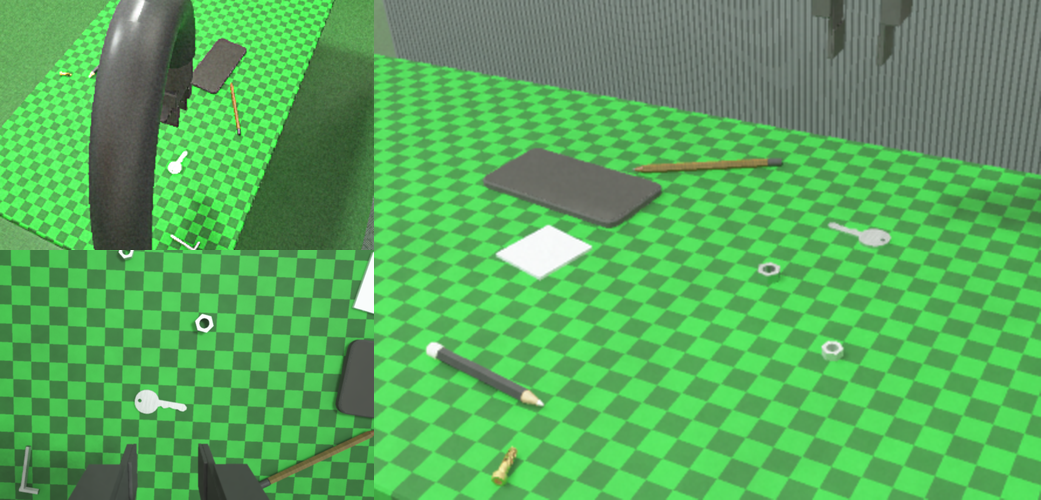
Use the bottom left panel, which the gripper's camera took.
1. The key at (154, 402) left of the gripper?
Yes.
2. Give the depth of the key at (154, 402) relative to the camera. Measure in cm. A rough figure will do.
30 cm.
